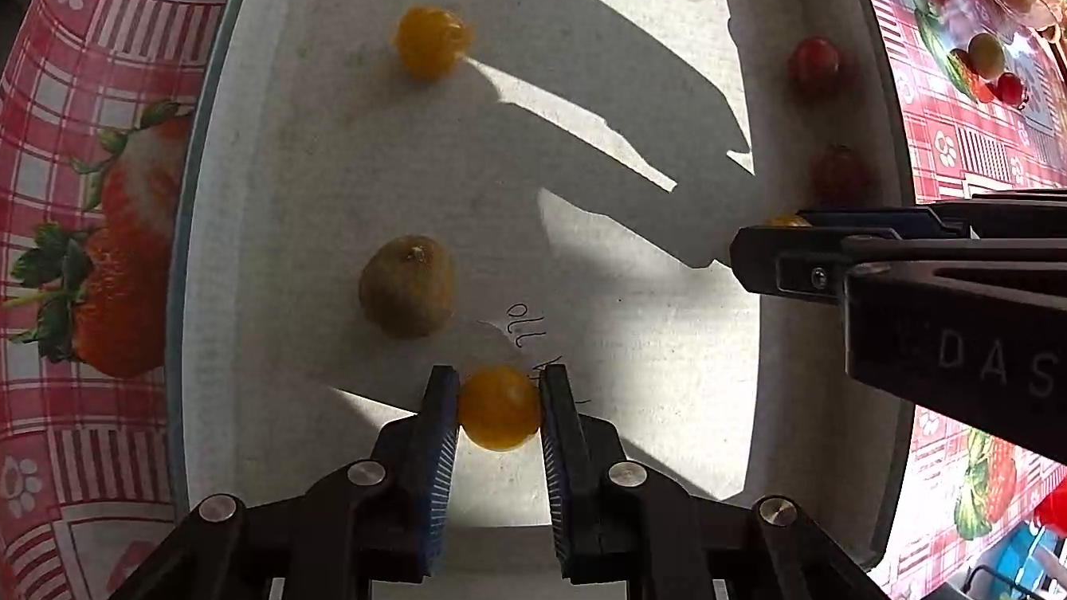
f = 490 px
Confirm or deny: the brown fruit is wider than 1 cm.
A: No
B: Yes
B
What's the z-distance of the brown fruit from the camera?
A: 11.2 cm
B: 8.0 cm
A
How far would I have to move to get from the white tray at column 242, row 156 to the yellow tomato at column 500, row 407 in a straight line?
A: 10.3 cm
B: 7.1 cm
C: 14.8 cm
A
